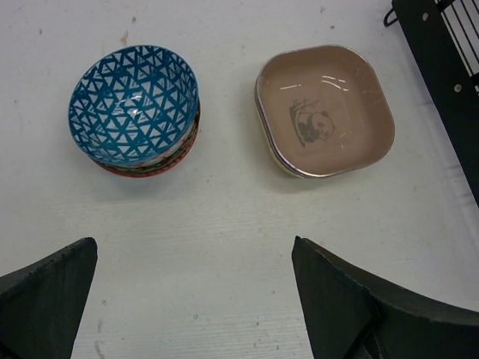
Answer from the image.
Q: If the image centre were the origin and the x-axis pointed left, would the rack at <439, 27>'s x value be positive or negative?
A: Negative
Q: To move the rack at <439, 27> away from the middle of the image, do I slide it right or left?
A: Right
